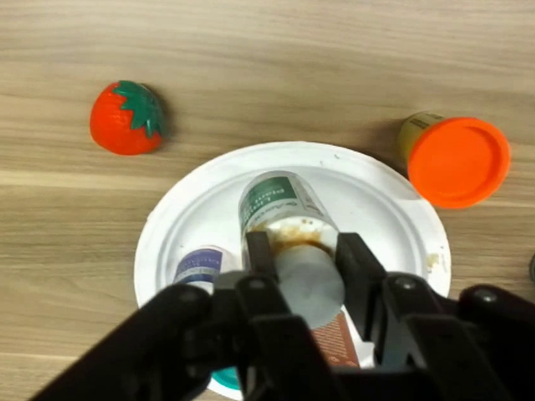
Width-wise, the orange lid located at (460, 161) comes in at 5.4 cm.
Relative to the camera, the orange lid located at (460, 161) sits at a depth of 25.6 cm.
